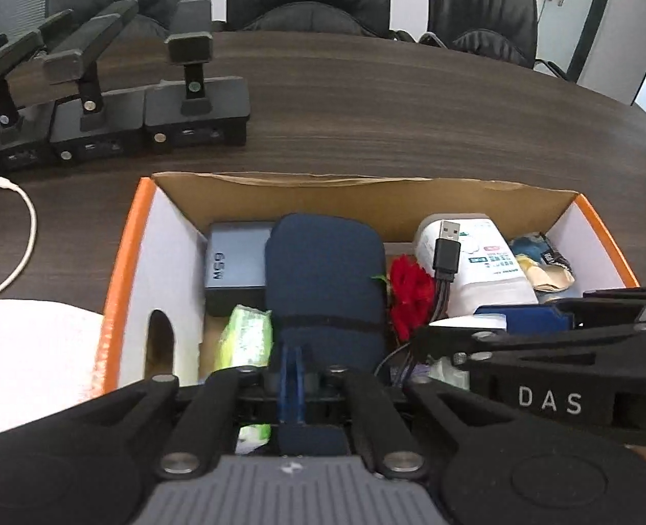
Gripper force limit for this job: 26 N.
How much extra distance from the camera does the red flower located at column 412, row 291 have compared with the green packet located at column 246, row 337? Answer in a sentence.

Subtracting the depth of the green packet located at column 246, row 337 from that of the red flower located at column 412, row 291 gives 1.4 inches.

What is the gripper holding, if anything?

The gripper does not appear to be holding anything.

What distance is there between the grey charger located at column 233, row 265 and the dark wooden table located at column 397, row 117? Reply in plain English.

Straight-line distance, the grey charger located at column 233, row 265 to the dark wooden table located at column 397, row 117: 11.9 inches.

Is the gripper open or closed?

Open

Does the gap between the lens and the dark wooden table located at column 397, row 117 exceed 8.3 inches?

Yep.

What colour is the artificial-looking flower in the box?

Red

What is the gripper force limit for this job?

The gripper force limit is 26 N.

what depth is the orange-edged cardboard box located at column 125, row 271 at
Answer in a sentence.

The z-distance from the camera to the orange-edged cardboard box located at column 125, row 271 is 6.4 inches.

